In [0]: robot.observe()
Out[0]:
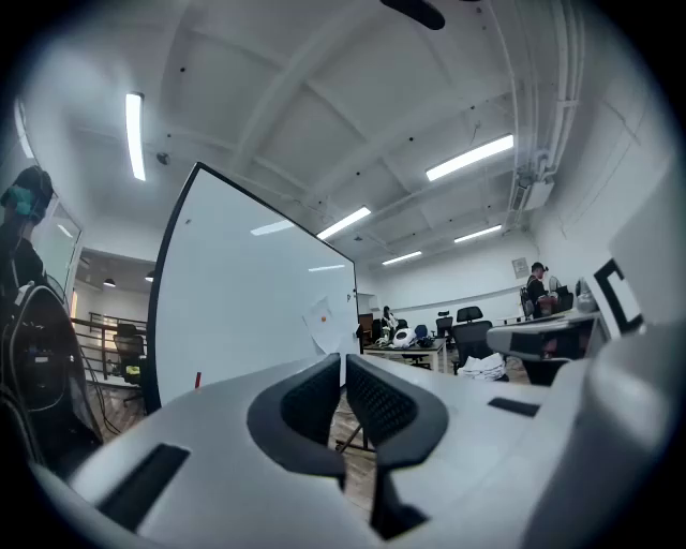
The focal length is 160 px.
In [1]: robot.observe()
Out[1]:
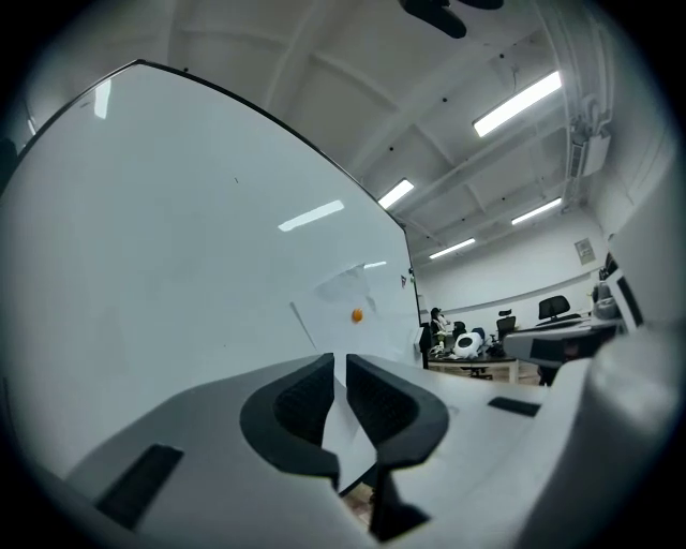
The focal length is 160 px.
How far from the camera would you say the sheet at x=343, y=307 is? 34 cm from the camera.
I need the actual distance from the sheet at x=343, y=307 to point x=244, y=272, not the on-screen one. My estimate is 21 cm.
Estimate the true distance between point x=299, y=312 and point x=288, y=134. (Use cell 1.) Straight line: 46 cm.
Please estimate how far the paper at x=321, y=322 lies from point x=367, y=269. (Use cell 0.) 597 cm
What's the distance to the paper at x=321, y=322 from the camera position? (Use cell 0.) I'd estimate 85 cm.
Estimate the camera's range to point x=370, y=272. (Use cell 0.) Roughly 675 cm.
